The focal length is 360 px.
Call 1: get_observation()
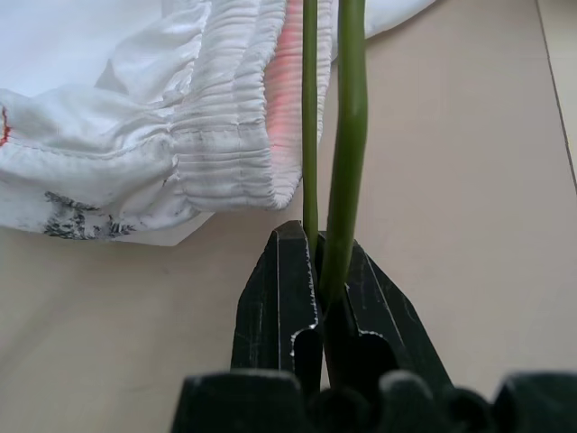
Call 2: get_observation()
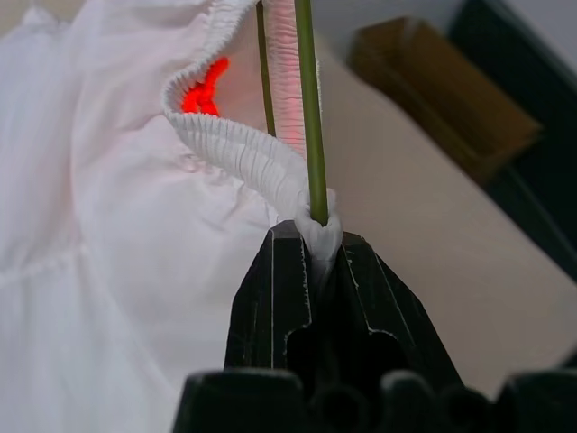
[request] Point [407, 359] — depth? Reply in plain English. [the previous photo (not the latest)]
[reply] In camera coordinates, point [407, 359] has a depth of 5.7 cm.
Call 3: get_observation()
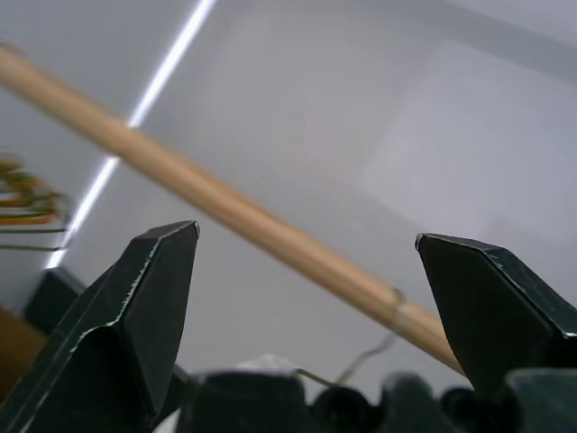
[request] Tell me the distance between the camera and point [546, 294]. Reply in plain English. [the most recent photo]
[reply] Along the camera's viewing axis, point [546, 294] is 6.5 cm out.
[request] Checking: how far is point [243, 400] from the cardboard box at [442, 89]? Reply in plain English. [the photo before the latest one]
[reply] In the real scene, point [243, 400] and the cardboard box at [442, 89] are separated by 101.0 cm, point to point.
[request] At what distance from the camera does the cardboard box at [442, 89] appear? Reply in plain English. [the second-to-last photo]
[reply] The camera's distance to the cardboard box at [442, 89] comes out to 90.5 cm.
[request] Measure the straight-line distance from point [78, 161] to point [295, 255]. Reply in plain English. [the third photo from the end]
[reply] In the real scene, point [78, 161] and point [295, 255] are separated by 7.9 cm, point to point.
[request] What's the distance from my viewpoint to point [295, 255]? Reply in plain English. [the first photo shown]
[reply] From where the picture was taken, point [295, 255] is about 7.3 cm away.
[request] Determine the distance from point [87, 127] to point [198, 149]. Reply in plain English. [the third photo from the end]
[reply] In the real scene, point [87, 127] and point [198, 149] are separated by 3.7 cm, point to point.
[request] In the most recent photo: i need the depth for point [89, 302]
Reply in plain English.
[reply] Point [89, 302] is at a depth of 6.2 cm.
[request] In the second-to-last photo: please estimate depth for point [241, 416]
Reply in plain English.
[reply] From where the picture was taken, point [241, 416] is about 4.6 cm away.
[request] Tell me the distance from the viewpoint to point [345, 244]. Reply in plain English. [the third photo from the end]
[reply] The camera is separated from point [345, 244] by 6.2 cm.
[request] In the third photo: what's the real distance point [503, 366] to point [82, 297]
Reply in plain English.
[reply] The 3D distance between point [503, 366] and point [82, 297] comes to 8.1 cm.
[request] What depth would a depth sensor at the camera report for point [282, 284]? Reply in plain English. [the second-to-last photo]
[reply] The distance between the lens and point [282, 284] is 6.5 cm.
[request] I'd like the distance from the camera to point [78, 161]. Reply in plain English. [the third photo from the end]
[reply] As far as I can tell, point [78, 161] is 10.9 cm from the camera.
